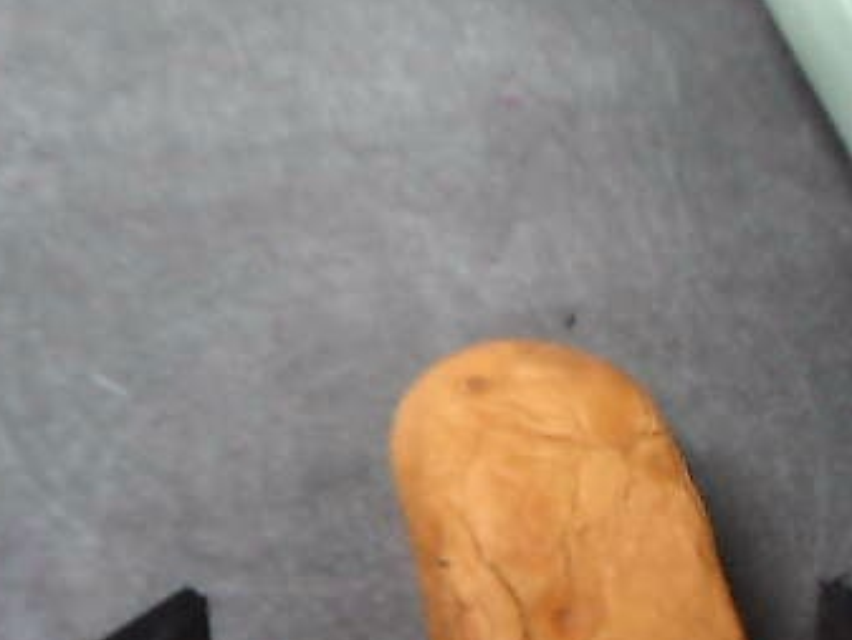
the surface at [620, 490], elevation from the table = 45mm
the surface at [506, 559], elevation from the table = 45mm
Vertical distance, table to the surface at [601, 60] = 0mm
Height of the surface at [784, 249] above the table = 0mm
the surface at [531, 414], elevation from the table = 43mm
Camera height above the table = 209mm
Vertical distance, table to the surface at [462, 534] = 43mm
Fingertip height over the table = 89mm
